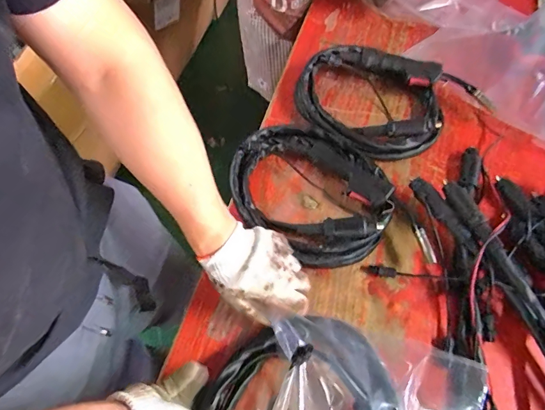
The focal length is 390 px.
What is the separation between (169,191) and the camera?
43.0cm

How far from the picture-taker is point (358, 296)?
591 mm

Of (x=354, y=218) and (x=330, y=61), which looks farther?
(x=330, y=61)

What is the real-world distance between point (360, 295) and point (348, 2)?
0.67 m

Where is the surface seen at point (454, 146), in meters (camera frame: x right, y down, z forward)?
(0.330, -0.106, 0.706)

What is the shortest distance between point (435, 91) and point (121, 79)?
61.1 centimetres

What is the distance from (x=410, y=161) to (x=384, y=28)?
14.26 inches

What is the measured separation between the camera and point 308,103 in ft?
2.38

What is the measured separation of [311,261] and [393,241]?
0.15 metres

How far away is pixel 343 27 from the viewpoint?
86.5 centimetres

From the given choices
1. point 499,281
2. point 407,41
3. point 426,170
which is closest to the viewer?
point 499,281

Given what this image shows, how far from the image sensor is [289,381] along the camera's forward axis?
50.1cm

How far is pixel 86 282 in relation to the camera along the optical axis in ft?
1.49

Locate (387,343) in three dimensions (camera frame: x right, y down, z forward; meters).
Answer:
(0.161, 0.194, 0.548)

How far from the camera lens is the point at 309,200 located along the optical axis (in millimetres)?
661

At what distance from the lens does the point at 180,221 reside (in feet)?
1.50

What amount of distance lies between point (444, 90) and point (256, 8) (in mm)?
468

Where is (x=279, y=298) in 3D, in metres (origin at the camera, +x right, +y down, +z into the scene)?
(0.008, 0.114, 0.480)

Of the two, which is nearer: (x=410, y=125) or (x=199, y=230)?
(x=199, y=230)

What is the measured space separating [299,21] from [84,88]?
663 mm

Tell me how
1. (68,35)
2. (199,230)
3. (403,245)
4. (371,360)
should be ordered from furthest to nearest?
(403,245) > (371,360) > (199,230) > (68,35)

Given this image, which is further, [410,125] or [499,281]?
[410,125]

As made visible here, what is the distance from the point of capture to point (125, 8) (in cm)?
33.7
